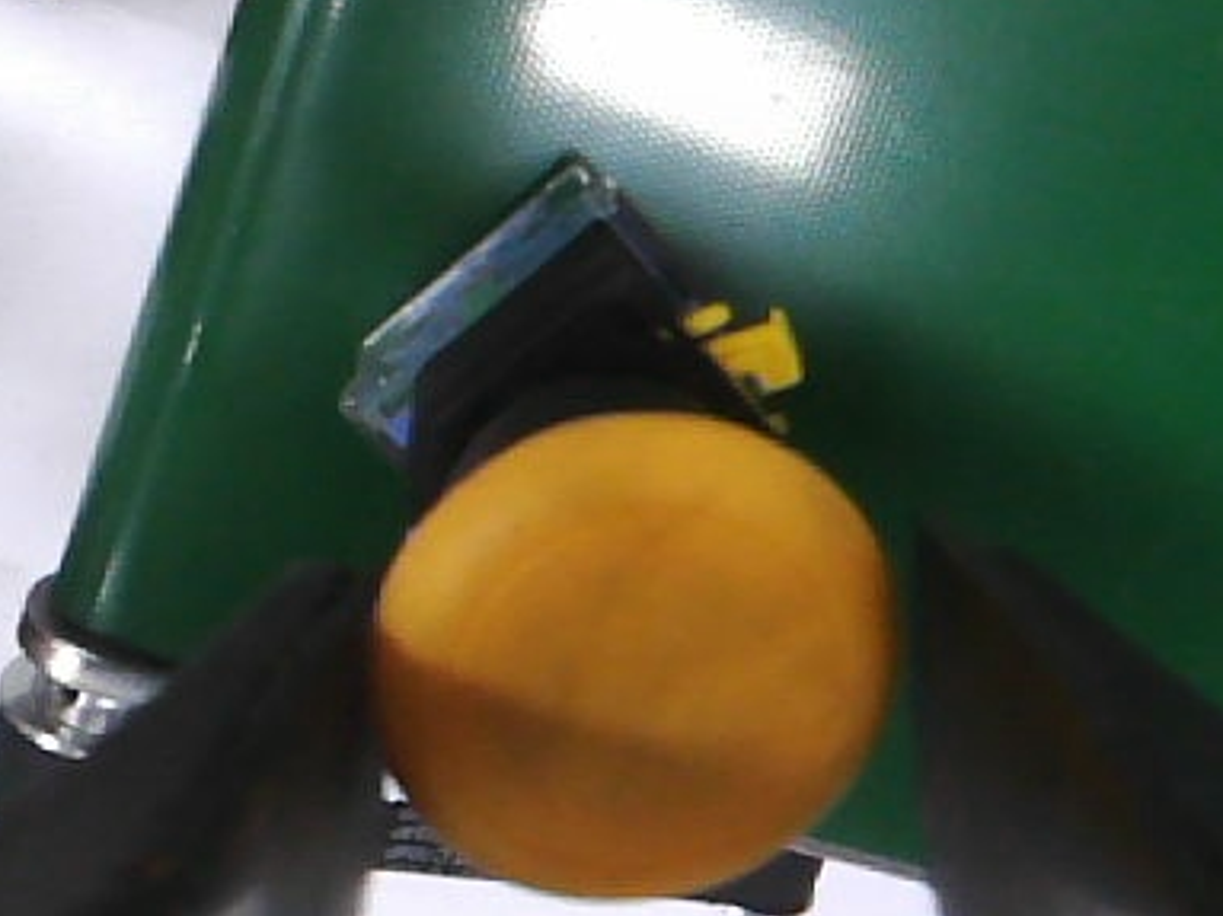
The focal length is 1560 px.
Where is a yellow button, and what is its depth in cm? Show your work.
Location: (637, 623)
Endpoints: (378, 654), (895, 654)
Size in the image = 895 - 378 = 517 px
Physical size ≈ 3.8 cm
Depth = focal length · physical size / size in the image = 1560 · 3.8 / 517 = 11.5 cm
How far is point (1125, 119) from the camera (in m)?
0.186
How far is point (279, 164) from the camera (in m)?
0.176
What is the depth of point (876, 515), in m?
0.194
